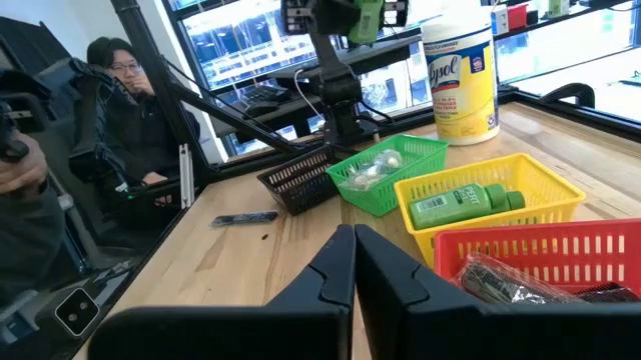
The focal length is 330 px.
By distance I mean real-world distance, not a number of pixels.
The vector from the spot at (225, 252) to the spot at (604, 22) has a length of 419.0 centimetres.
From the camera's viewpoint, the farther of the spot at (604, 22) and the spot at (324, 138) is the spot at (604, 22).
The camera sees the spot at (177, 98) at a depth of 70.7 centimetres.
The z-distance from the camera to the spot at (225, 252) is 48.0 centimetres.
